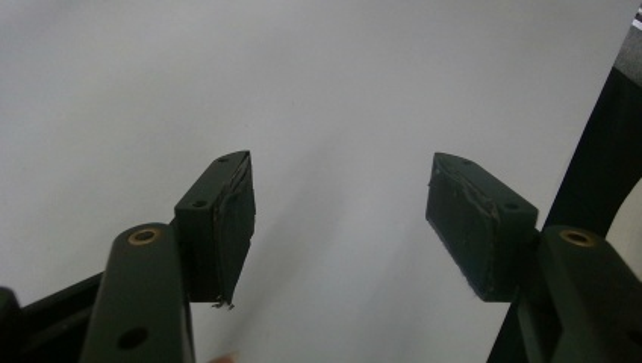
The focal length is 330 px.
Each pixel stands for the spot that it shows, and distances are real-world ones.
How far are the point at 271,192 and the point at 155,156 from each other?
2.18 inches

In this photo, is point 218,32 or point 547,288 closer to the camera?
point 547,288

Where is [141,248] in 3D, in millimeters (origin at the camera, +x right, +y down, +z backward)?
(-39, 15, -71)

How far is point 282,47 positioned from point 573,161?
233mm

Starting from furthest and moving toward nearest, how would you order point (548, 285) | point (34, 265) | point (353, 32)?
point (353, 32), point (34, 265), point (548, 285)

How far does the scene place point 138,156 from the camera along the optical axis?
0.15 metres

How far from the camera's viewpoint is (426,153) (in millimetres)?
174

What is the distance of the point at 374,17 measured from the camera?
19.7 cm

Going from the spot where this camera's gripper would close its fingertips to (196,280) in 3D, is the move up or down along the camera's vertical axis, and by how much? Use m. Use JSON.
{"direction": "down", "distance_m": 0.029}

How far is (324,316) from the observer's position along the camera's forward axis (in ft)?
0.46

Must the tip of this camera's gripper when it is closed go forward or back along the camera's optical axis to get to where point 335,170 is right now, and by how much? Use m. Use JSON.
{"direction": "forward", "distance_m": 0.055}

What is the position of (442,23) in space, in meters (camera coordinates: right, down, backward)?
(0.077, -0.100, -0.205)

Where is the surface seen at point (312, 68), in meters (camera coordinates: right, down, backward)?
(-0.005, -0.062, -0.179)

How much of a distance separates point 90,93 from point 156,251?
0.410 feet

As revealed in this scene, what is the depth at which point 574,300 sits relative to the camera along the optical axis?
2.17 inches

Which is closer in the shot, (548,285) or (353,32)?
(548,285)

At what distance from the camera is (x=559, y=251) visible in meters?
0.07

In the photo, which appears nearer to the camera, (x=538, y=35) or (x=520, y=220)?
(x=520, y=220)

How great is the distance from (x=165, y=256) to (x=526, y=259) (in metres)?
0.08

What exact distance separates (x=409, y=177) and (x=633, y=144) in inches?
9.87

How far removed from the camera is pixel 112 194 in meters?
0.14

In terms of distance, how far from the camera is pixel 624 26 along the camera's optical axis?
23.3 centimetres

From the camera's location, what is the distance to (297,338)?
0.445 feet

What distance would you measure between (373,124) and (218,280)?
121mm

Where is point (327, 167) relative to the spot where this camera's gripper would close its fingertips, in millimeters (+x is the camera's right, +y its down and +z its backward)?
(-1, -3, -54)

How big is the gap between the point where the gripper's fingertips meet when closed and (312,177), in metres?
0.05

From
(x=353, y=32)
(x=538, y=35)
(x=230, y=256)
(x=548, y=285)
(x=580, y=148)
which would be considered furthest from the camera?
(x=580, y=148)
